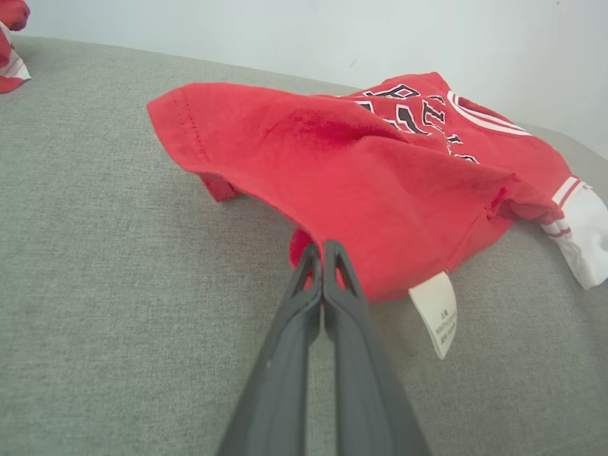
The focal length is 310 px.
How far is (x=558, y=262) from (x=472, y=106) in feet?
0.786

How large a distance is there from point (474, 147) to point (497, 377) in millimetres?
237

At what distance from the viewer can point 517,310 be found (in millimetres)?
196

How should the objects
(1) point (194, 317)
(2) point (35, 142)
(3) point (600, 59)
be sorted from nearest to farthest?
1. (1) point (194, 317)
2. (2) point (35, 142)
3. (3) point (600, 59)

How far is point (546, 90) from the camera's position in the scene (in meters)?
0.696

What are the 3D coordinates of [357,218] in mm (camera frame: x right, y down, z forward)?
(27, -5, 150)

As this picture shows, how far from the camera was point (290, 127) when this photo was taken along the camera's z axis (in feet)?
0.548

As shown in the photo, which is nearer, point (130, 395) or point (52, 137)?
point (130, 395)

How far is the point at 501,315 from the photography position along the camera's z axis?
0.191 meters

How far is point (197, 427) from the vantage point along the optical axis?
0.126m

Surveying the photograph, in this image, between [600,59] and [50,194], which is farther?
[600,59]

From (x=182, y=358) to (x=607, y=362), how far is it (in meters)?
0.270

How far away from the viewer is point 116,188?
0.629 ft

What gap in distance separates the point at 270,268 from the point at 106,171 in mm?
124

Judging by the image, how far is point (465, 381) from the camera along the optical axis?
160 millimetres

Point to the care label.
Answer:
(441,313)

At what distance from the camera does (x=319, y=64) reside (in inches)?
23.68

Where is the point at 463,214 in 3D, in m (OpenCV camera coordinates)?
(0.114, -0.010, 0.211)
